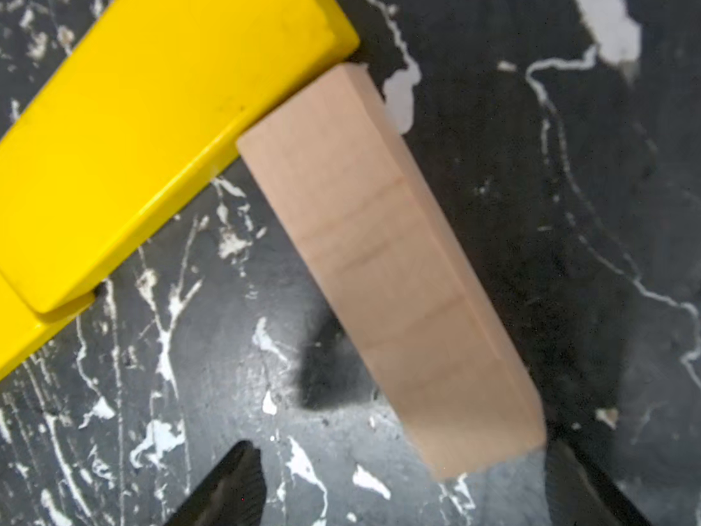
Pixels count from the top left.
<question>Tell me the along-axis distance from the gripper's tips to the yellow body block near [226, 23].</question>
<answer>0.6 inches</answer>
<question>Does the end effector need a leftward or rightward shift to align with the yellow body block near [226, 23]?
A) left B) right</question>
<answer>A) left</answer>
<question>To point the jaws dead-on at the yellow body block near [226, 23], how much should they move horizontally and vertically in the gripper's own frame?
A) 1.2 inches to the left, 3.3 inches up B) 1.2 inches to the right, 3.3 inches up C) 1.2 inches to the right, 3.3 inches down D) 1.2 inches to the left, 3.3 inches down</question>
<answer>A) 1.2 inches to the left, 3.3 inches up</answer>
